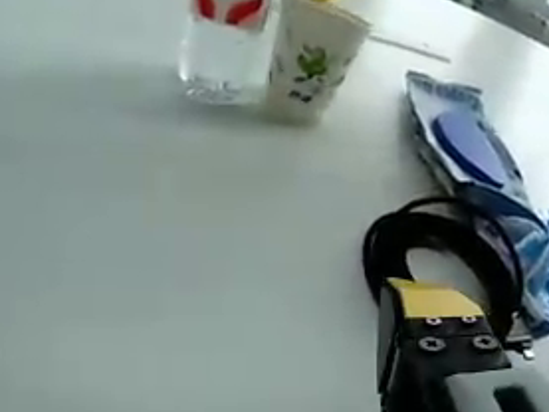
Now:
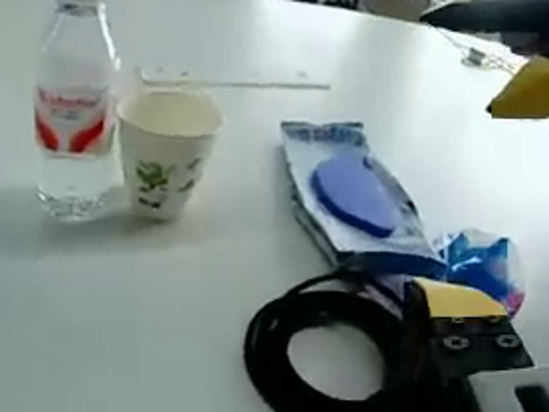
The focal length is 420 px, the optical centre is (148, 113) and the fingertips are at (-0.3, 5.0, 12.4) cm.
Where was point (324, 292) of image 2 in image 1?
[440, 216]
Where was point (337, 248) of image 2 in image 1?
[456, 179]
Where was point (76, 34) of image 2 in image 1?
out of view
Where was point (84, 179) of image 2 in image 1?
[227, 62]
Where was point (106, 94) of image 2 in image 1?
out of view
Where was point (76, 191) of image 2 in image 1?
[216, 76]
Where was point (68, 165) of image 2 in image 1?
[217, 41]
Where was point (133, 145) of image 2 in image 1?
[299, 25]
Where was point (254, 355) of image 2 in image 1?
[371, 257]
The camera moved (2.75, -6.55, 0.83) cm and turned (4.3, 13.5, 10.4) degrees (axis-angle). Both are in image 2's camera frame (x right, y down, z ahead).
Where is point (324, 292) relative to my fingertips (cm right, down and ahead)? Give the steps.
Match in image 1: (440, 216)
Lens distortion: too large to triangulate
Estimated depth ≈ 24.8 cm
Right of the camera ≈ 11.8 cm
Down from the camera ≈ 12.1 cm
Offset = (right, down, depth) − fingertips = (11.8, 12.1, 24.8) − (-0.3, 5.0, 12.4) = (12.1, 7.1, 12.4) cm
Between the fingers? no
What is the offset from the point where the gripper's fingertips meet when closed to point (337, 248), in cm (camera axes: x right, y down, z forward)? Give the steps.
Match in image 1: (456, 179)
Lens distortion: too large to triangulate
Estimated depth ≈ 27.1 cm
Right of the camera ≈ 13.6 cm
Down from the camera ≈ 9.8 cm
Offset = (right, down, depth) − fingertips = (13.6, 9.8, 27.1) − (-0.3, 5.0, 12.4) = (13.9, 4.8, 14.7) cm
Between the fingers? no
